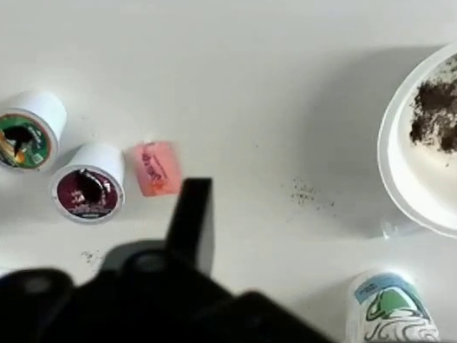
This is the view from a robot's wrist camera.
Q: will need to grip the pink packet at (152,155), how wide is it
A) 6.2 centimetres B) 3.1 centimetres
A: B
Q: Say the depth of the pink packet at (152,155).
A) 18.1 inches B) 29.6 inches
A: A
